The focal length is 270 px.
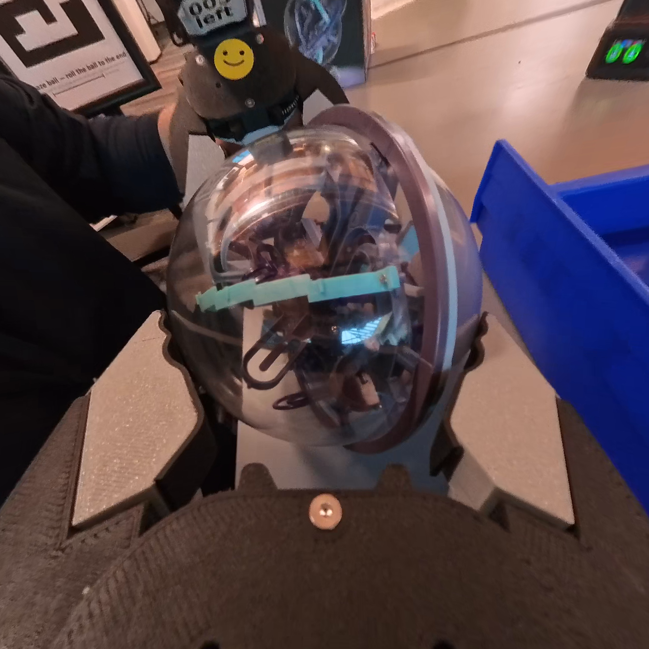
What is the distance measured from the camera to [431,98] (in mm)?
432

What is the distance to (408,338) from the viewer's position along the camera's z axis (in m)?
0.09

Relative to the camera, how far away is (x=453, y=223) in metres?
0.09

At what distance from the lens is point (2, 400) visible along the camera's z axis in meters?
0.17

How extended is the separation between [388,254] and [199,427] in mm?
76

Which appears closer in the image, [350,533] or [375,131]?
[350,533]

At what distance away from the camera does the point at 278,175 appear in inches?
4.15

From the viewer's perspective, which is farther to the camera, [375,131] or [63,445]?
[375,131]

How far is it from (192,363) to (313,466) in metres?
0.12

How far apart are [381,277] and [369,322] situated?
15 mm

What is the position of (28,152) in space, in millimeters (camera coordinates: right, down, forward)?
(-299, -173, 275)

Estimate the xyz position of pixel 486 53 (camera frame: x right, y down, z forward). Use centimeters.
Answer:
(28.8, -48.4, 48.6)

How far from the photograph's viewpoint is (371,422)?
100 millimetres

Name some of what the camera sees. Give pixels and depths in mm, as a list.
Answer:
- yellow sticker (233,57): 177 mm
- box (326,34): 462 mm
- beige table (456,88): 438 mm
- framed sign (63,45): 508 mm
- maze ball (316,281): 90 mm
- blue bin (561,281): 145 mm

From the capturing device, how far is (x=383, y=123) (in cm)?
9.7

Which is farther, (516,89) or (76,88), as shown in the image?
(76,88)

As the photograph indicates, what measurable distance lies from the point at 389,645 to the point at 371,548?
1.0cm

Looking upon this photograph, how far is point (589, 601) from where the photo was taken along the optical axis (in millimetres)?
43
